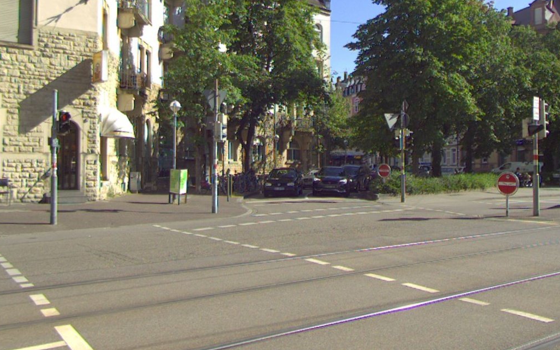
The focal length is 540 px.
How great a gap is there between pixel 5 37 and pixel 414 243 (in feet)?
48.6

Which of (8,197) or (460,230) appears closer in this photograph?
(460,230)

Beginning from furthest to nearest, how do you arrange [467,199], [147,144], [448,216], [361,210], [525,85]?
[525,85] > [147,144] > [467,199] > [361,210] > [448,216]

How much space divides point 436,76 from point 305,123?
56.7 ft

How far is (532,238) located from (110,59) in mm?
17946

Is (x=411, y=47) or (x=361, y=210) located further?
(x=411, y=47)

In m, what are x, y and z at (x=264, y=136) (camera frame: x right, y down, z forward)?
(-1.34, -3.15, 45.84)

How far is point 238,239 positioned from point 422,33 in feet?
74.6

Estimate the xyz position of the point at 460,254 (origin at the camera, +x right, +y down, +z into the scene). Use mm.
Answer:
(2817, 1189, 8667)

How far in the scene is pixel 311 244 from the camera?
957cm

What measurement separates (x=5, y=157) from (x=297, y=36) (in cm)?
2198

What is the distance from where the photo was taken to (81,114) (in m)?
19.1

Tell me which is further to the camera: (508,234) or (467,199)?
(467,199)

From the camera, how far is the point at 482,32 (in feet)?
114

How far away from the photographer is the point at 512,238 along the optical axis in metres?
10.5

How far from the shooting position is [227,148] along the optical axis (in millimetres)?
41981

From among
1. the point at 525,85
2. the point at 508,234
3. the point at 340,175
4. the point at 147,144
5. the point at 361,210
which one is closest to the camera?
the point at 508,234

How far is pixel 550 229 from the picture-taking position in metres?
11.9

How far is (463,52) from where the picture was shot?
30.1 metres

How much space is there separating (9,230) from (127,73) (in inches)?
581

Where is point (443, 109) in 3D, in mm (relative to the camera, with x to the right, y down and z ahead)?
(8629, -3373, 29017)

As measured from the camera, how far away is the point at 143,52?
1135 inches

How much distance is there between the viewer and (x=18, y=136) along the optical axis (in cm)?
1784
